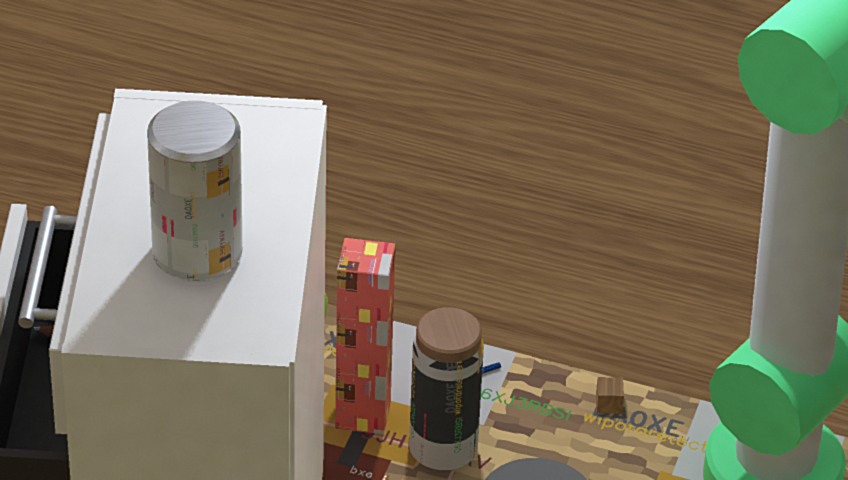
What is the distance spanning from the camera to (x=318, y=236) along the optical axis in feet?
7.69

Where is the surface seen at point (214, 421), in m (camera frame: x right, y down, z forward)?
(-0.150, 0.130, 2.177)

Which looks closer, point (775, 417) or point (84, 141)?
point (775, 417)

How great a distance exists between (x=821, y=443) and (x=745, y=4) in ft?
5.16

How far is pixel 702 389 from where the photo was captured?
3.56 metres

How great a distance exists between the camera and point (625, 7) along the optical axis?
409.2 centimetres

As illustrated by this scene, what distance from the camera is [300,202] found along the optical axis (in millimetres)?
2263

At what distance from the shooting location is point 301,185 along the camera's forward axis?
7.472 feet

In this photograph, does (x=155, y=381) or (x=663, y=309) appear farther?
(x=663, y=309)

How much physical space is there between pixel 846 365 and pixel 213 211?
2.089 ft

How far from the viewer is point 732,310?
3.66m

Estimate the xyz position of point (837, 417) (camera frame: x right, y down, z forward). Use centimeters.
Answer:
(48.2, 20.7, 353.4)

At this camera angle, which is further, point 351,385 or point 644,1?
point 644,1

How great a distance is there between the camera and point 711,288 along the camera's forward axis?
12.105 feet

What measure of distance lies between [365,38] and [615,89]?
341 millimetres

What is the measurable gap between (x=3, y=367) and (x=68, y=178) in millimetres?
1512

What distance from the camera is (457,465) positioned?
261.9 cm
